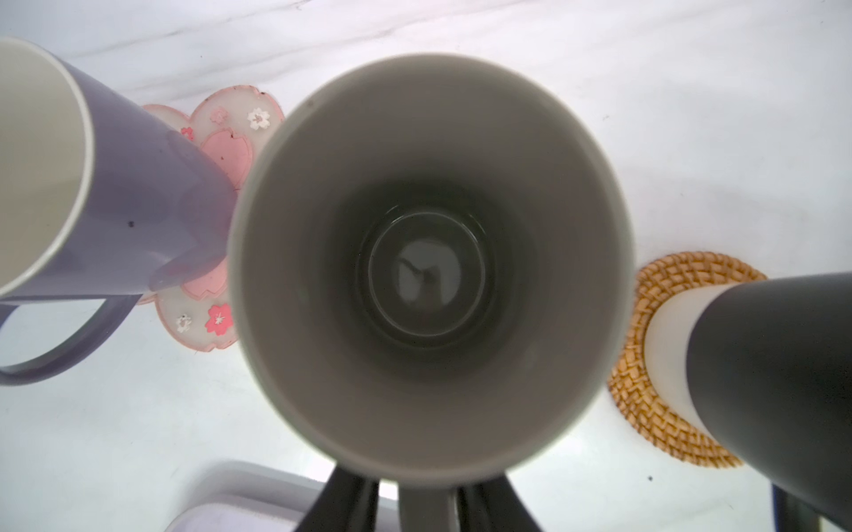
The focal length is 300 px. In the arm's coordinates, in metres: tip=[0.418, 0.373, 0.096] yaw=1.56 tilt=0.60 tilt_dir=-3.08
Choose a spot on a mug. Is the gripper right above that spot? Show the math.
Mug: at (116, 202)
Going straight down, the gripper lands at: (424, 368)
Offset right in the picture ≈ -0.105 m
Offset up in the picture ≈ 0.068 m
Picture right, in the arm's axes = (cos(yaw), sin(yaw)) = (cos(1.56), sin(1.56)) = (0.011, 1.000)
Picture up, in the arm's axes = (-sin(yaw), cos(yaw)) = (-1.000, 0.011)
Move = offset right × picture right + offset up × picture up = -0.105 × (0.011, 1.000) + 0.068 × (-1.000, 0.011) = (-0.069, -0.104) m
Target = tip + move = (0.418, 0.373) + (-0.069, -0.104) = (0.349, 0.269) m
Distance to move = √((-0.069)² + (-0.104)²) = 0.125 m
Lined up (within 0.02 m)? 0.125 ≥ 0.02, so no
